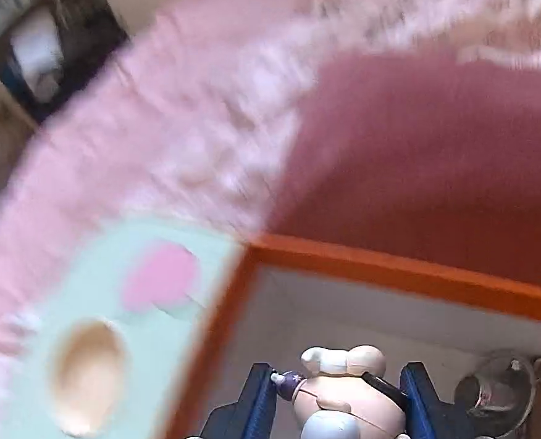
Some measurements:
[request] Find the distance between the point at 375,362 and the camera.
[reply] Maybe 10.7 cm.
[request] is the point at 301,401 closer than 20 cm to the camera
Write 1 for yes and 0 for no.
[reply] 1
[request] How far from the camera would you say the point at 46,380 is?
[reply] Around 23.9 cm.
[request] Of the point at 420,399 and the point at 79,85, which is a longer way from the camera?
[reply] That would be the point at 79,85.
